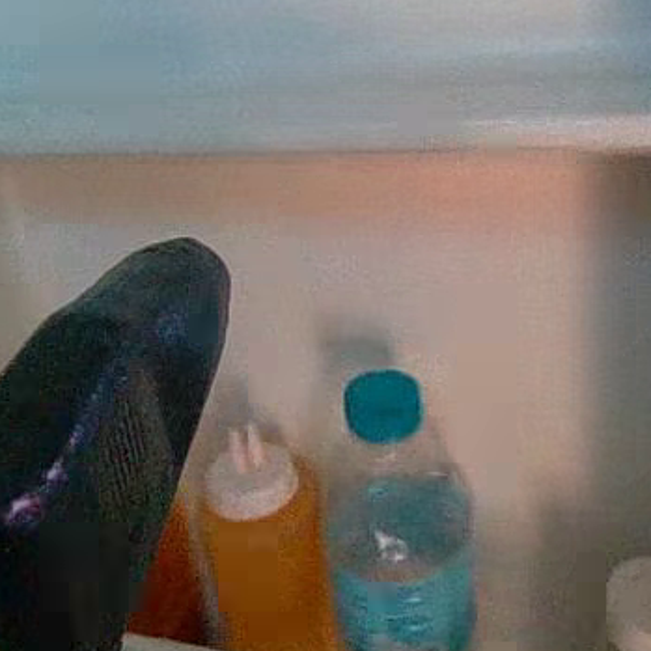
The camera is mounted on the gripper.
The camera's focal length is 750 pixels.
Check whether the width of the blue cap located at 383,401 is under 1 cm. -> no
Estimate depth: the blue-capped bottle located at 400,510. Give it in centimeters. Tell me briefly. -> Somewhere near 28.0 cm.
Which is closer: the fridge located at 553,58, the orange bottle located at 262,538? Tell me briefly. -> Should be the fridge.
